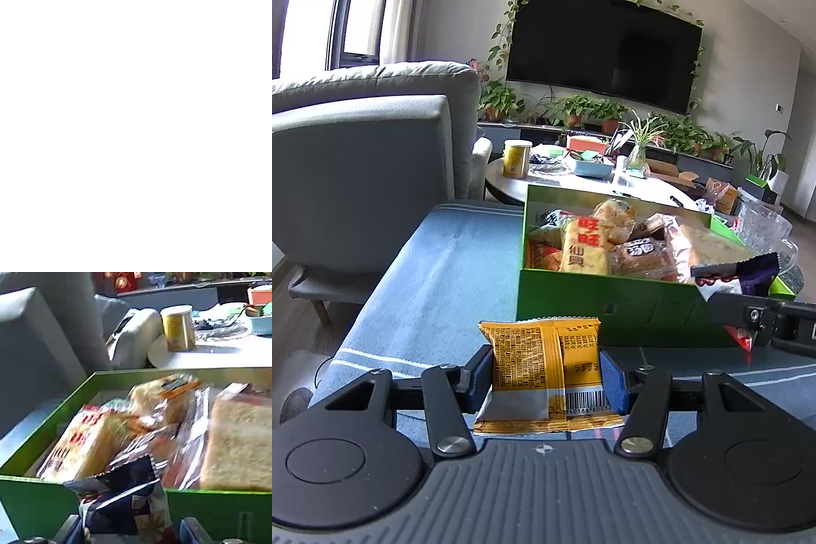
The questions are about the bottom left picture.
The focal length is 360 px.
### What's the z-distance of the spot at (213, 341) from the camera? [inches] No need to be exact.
~40 inches

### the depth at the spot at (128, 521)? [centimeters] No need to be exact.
~12 centimeters

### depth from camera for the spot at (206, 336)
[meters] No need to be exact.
~1.04 meters

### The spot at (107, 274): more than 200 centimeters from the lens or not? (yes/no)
Yes

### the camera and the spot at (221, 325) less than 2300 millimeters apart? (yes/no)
Yes

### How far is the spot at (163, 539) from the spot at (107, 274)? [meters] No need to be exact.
~2.45 meters

